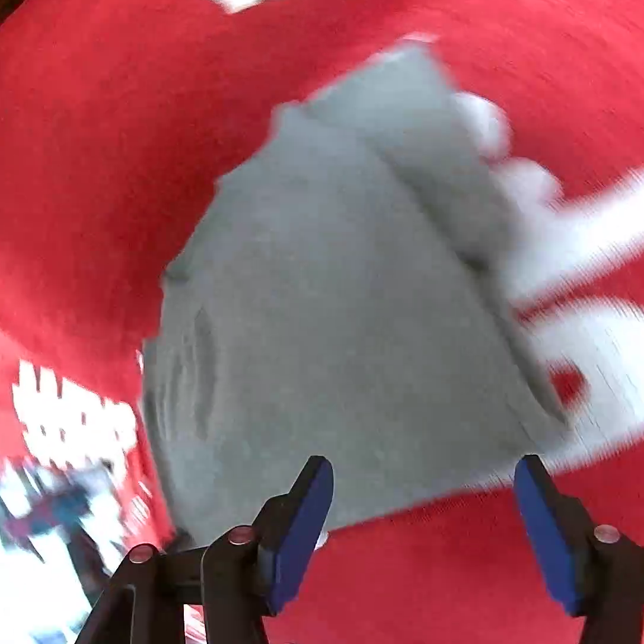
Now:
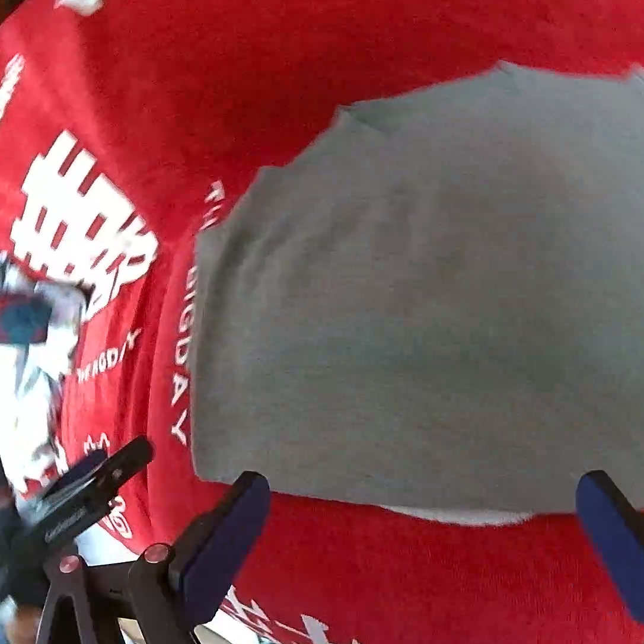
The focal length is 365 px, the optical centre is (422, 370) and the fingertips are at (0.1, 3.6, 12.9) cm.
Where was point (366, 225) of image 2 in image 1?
[193, 365]
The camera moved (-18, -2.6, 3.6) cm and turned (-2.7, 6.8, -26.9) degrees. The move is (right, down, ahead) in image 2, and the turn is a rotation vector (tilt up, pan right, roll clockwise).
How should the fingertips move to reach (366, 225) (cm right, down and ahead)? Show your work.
In image 1: (193, 365)
Lens distortion: too large to triangulate
Depth ≈ 22.6 cm
Right of the camera ≈ -3.7 cm
Down from the camera ≈ -9.6 cm
From the fingertips = (right, down, depth) - fingertips = (-3.7, -9.6, 22.6) - (0.1, 3.6, 12.9) = (-3.8, -13.2, 9.7) cm
If I closed now, would that point be between the fingertips? no
